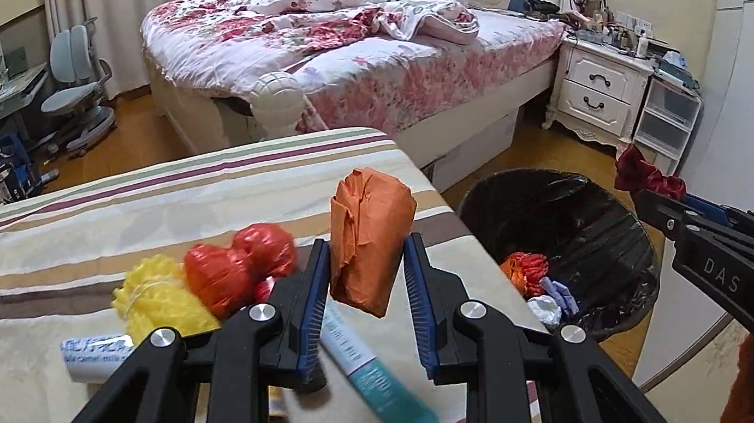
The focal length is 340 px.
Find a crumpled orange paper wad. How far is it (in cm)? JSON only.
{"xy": [370, 238], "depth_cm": 11.4}
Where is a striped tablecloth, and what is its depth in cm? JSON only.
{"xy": [89, 213], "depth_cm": 25.3}
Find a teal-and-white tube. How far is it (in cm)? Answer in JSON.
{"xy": [378, 377], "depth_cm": 14.7}
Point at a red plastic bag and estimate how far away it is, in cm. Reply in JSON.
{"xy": [236, 268], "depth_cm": 17.8}
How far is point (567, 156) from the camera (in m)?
1.510
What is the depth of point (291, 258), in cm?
20.1
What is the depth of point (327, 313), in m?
0.177
